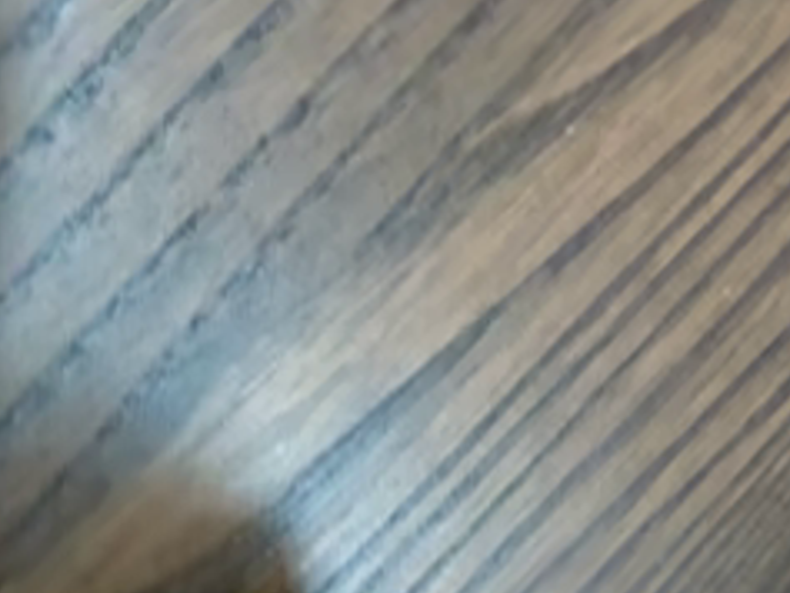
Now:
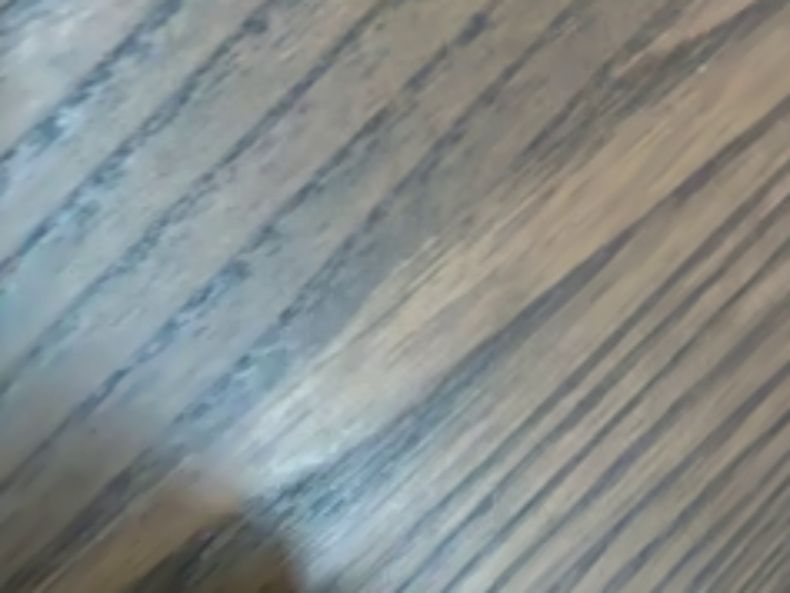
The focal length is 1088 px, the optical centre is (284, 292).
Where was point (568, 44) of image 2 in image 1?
[411, 120]
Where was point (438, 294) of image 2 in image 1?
[280, 394]
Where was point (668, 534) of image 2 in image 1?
out of view
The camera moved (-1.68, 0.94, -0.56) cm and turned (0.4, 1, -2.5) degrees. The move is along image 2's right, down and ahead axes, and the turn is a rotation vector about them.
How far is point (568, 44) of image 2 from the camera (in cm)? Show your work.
Match in image 1: (411, 120)
Lens distortion: small
Corrected for the turn = (411, 120) rotated by (-0.4, -1, 2.5) degrees = (399, 133)
Parallax in x = 399 − 568 = -169 px
Pixels from centre = 399 − 284 = 115 px
Depth = (focal length × move right − pixels from centre × move ahead) / parallax = (1088 × (-1.68) − 115 × (-0.56)) / (-169) = (-1827.84 − (-64.4)) / (-169) = -1763.44 / (-169) = 10.4 cm
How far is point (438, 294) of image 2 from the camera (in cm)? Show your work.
Match in image 1: (280, 394)
Lens distortion: small
Corrected for the turn = (280, 394) rotated by (-0.4, -1, 2.5) degrees = (256, 401)
Parallax in x = 256 − 438 = -182 px
Pixels from centre = 256 − 284 = -28 px
Depth = (focal length × move right − pixels from centre × move ahead) / parallax = (1088 × (-1.68) − (-28) × (-0.56)) / (-182) = (-1827.84 − 15.68) / (-182) = -1843.52 / (-182) = 10.1 cm
